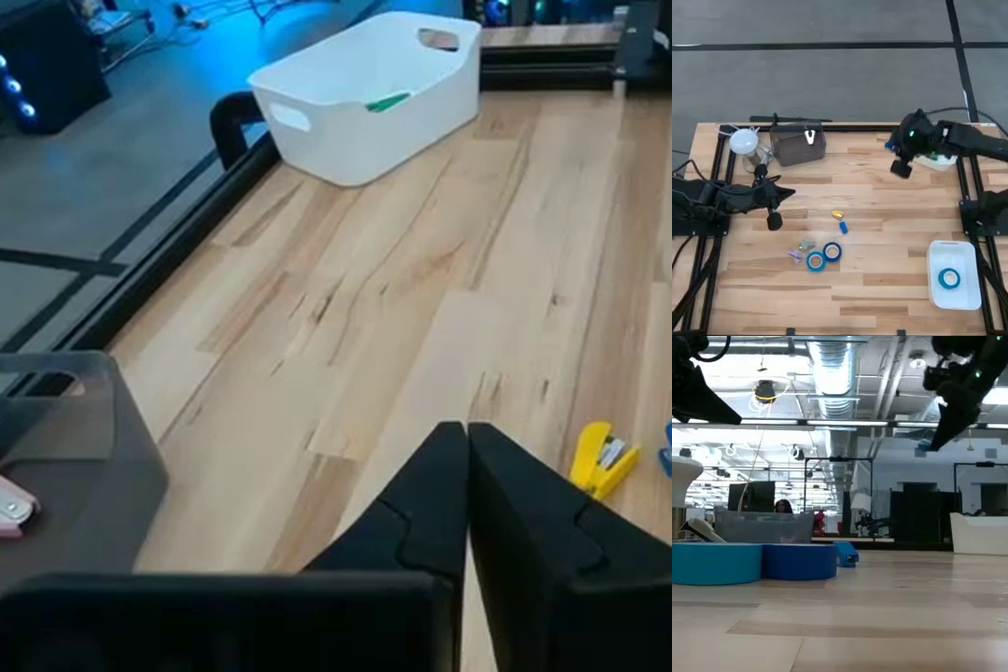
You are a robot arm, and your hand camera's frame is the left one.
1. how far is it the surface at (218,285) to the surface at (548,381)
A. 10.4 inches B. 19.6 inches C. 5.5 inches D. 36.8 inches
A
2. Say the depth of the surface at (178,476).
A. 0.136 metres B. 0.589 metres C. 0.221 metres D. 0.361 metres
D
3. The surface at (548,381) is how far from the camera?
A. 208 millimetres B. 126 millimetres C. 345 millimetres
C
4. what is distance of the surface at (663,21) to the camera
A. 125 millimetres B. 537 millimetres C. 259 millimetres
B
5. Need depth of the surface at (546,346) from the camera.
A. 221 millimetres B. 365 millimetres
B
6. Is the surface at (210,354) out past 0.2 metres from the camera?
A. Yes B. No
A
